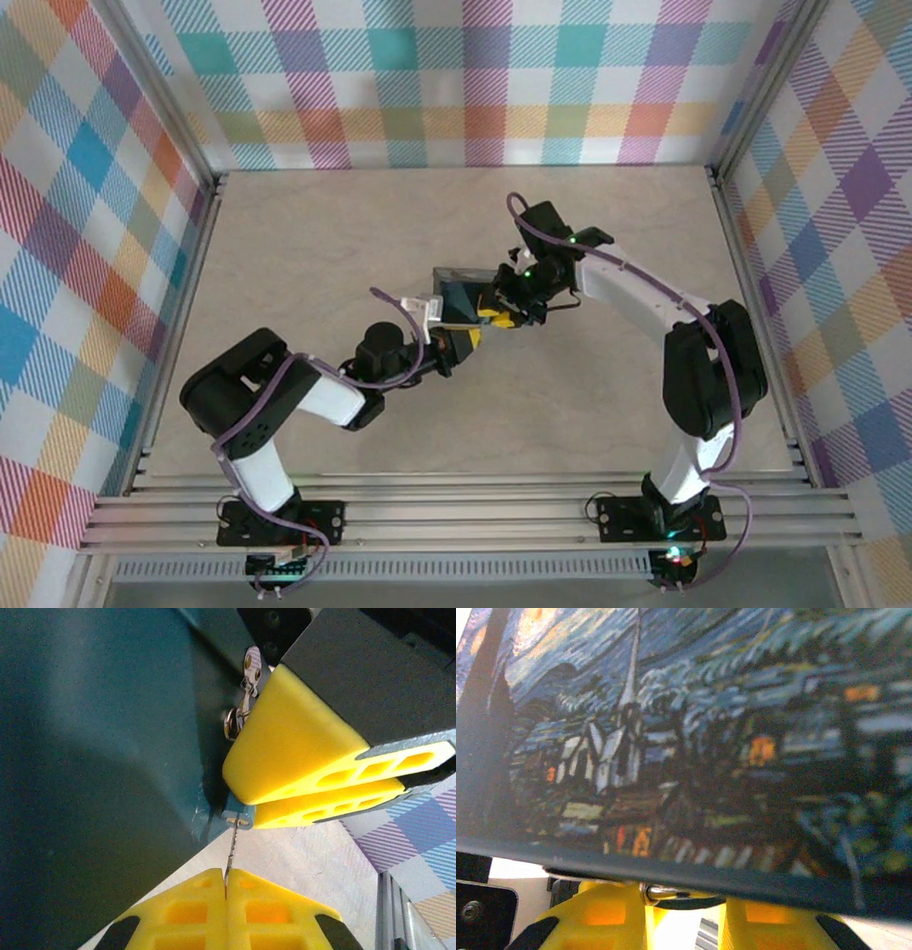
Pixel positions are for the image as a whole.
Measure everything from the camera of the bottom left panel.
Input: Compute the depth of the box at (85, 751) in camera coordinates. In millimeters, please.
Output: Close to 49 mm.
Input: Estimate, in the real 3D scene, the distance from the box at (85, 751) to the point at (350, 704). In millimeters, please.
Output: roughly 61 mm
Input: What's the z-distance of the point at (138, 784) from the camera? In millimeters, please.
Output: 61 mm.
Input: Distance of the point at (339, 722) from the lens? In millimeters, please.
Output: Approximately 68 mm.
